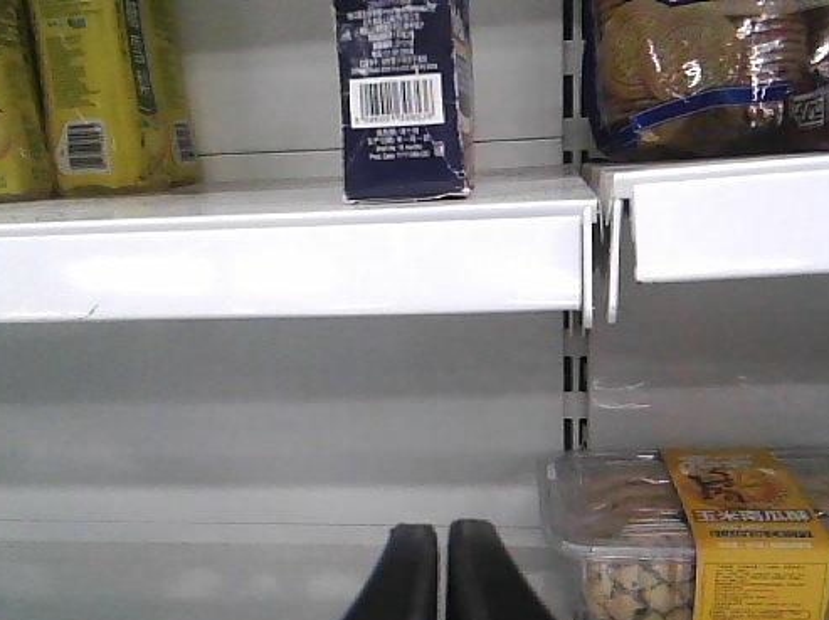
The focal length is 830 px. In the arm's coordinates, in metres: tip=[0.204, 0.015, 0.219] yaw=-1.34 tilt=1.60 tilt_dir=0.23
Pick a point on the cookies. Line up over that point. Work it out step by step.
Cookies: pixel (401, 93)
Going straight down, the gripper lands: below the picture
Offset right in the picture ~ -0.007 m
Offset up in the picture ~ 0.183 m
Picture right, in the arm's axes = (cos(yaw), sin(yaw)) = (cos(-1.34), sin(-1.34)) = (0.229, -0.973)
Picture up, in the arm's axes = (-sin(yaw), cos(yaw)) = (0.973, 0.229)
Move = offset right * picture right + offset up * picture up = -0.007 * (0.229, -0.973) + 0.183 * (0.973, 0.229) = (0.176, 0.049) m
Target = tip + move = (0.204, 0.015) + (0.176, 0.049) = (0.380, 0.064) m
Distance to move = sqrt(0.176**2 + 0.049**2) = 0.183 m
Lined up before moving (within 0.02 m)? 0.183 >= 0.02, so no
